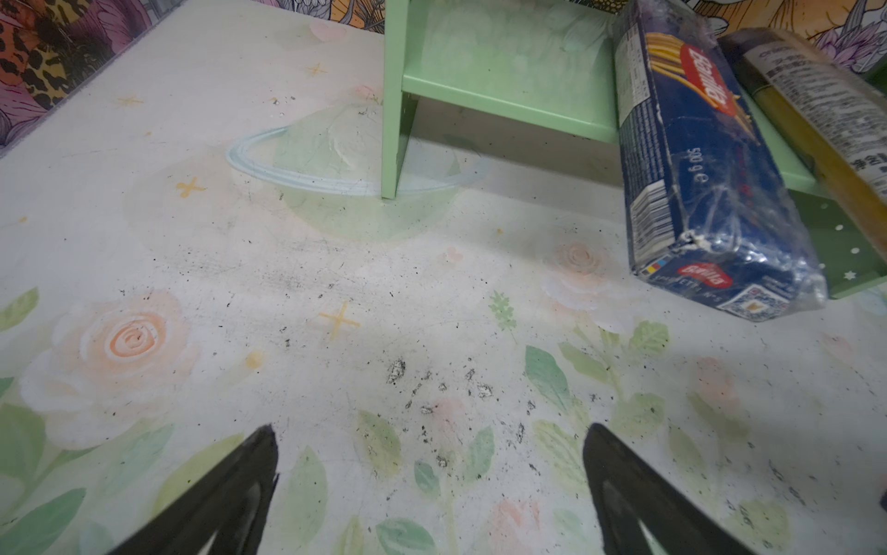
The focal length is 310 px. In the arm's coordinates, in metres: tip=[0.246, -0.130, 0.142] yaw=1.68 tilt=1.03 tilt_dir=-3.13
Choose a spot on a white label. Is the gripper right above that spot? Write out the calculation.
White label: at (633, 87)
Where the gripper would land: (404, 460)
Offset right in the picture ≈ 0.137 m
Offset up in the picture ≈ 0.203 m
Picture right, in the arm's axes = (cos(yaw), sin(yaw)) = (cos(1.68), sin(1.68)) = (-0.109, 0.994)
Picture up, in the arm's axes = (-sin(yaw), cos(yaw)) = (-0.994, -0.109)
Move = offset right * picture right + offset up * picture up = 0.137 * (-0.109, 0.994) + 0.203 * (-0.994, -0.109) = (-0.217, 0.114) m
Target = tip + move = (0.246, -0.130) + (-0.217, 0.114) = (0.029, -0.016) m
Distance to move = sqrt((-0.217)^2 + 0.114^2) = 0.245 m
Lined up (within 0.02 m)? 0.245 >= 0.02, so no
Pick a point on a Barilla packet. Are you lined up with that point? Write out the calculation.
Barilla packet: at (719, 239)
Where the gripper would land: (404, 460)
Offset right in the picture ≈ 0.121 m
Offset up in the picture ≈ 0.073 m
Picture right, in the arm's axes = (cos(yaw), sin(yaw)) = (cos(1.68), sin(1.68)) = (-0.109, 0.994)
Picture up, in the arm's axes = (-sin(yaw), cos(yaw)) = (-0.994, -0.109)
Move = offset right * picture right + offset up * picture up = 0.121 * (-0.109, 0.994) + 0.073 * (-0.994, -0.109) = (-0.086, 0.112) m
Target = tip + move = (0.246, -0.130) + (-0.086, 0.112) = (0.160, -0.018) m
Distance to move = sqrt((-0.086)^2 + 0.112^2) = 0.141 m
Lined up (within 0.02 m)? 0.141 >= 0.02, so no
